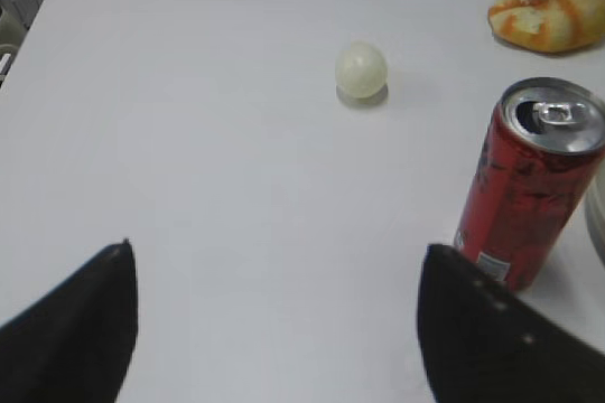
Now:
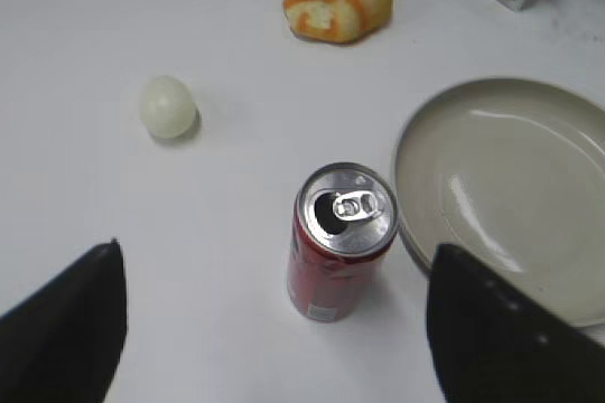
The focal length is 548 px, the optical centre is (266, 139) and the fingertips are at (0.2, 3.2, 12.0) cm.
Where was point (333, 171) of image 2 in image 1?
[540, 87]
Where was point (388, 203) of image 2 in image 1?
[600, 121]
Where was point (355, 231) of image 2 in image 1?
[561, 136]
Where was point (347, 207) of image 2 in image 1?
[553, 115]
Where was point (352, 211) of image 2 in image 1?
[559, 118]
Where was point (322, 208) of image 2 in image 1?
[525, 112]
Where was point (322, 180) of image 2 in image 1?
[527, 91]
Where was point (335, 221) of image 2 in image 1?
[539, 125]
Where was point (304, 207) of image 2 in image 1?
[505, 108]
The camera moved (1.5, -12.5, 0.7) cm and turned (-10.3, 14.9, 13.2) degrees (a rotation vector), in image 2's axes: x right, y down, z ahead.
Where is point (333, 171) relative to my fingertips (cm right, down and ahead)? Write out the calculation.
Match in image 1: (540, 87)
Lens distortion: small
With the camera's turn undone = (540, 87) rotated by (10.3, -14.9, -13.2) degrees = (359, -49)
Disparity in y = -49 - 171 = -220 px
Pixels from centre = -49 - 139 = -188 px
Depth = (focal length · move down - pixels from centre · move ahead) / disparity = (548 · (-12.5) - (-188) · 0.7) / (-220) = (-6850 - (-131.6)) / (-220) = -6718.4 / (-220) = 30.5 cm
Right of the camera = (x - centre x) · depth / focal length = (333 - 266) · 30.5 / 548 = 3.7 cm
Down from the camera = (y - centre y) · depth / focal length = (171 - 139) · 30.5 / 548 = 1.8 cm
From the fingertips = (right, down, depth) - fingertips = (3.7, 1.8, 30.5) - (0.2, 3.2, 12.0) = (3.5, -1.4, 18.5) cm
If I closed now, would that point be between the fingertips? no
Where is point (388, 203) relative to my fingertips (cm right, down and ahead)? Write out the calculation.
Match in image 1: (600, 121)
Lens distortion: small
With the camera's turn undone = (600, 121) rotated by (10.3, -14.9, -13.2) degrees = (414, -27)
Disparity in y = -27 - 203 = -230 px
Pixels from centre = -27 - 139 = -166 px
Depth = (focal length · move down - pixels from centre · move ahead) / disparity = (548 · (-12.5) - (-166) · 0.7) / (-230) = (-6850 - (-116.2)) / (-230) = -6733.8 / (-230) = 29.3 cm
Right of the camera = (x - centre x) · depth / focal length = (388 - 266) · 29.3 / 548 = 6.5 cm
Down from the camera = (y - centre y) · depth / focal length = (203 - 139) · 29.3 / 548 = 3.4 cm
From the fingertips = (right, down, depth) - fingertips = (6.5, 3.4, 29.3) - (0.2, 3.2, 12.0) = (6.3, 0.2, 17.3) cm
If I closed now, would that point be between the fingertips? no
